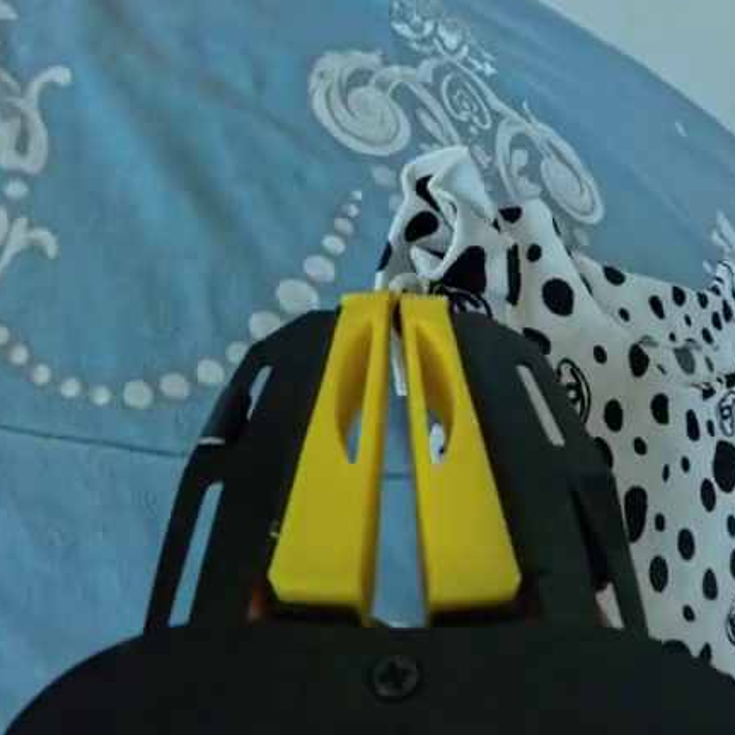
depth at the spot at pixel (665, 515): 0.270 m
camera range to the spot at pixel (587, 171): 0.375 m
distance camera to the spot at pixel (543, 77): 0.405 m
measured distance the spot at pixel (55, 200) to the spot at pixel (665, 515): 0.393 m
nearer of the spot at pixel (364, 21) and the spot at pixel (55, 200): the spot at pixel (55, 200)
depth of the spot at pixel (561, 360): 0.269 m
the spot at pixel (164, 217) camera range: 0.213 m
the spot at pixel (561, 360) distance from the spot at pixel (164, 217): 0.231 m
